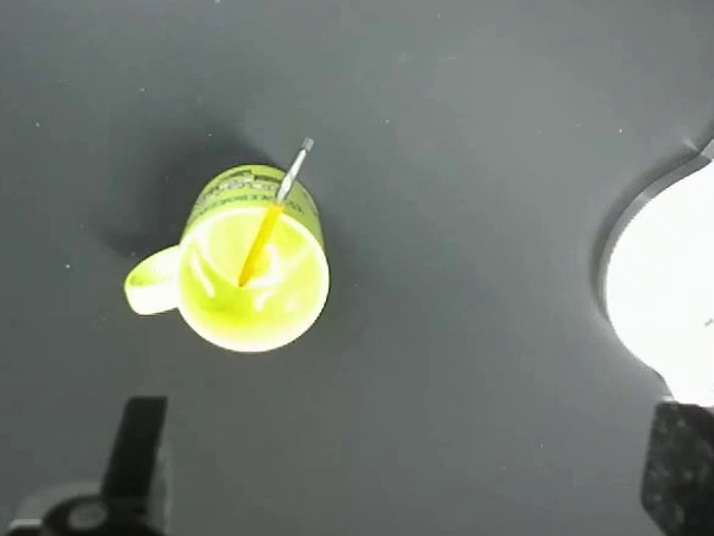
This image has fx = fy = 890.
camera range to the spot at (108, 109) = 21.4 in
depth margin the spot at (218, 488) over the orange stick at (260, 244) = 6.0 in
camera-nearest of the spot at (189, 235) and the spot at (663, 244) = the spot at (189, 235)
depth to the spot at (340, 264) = 23.3 in
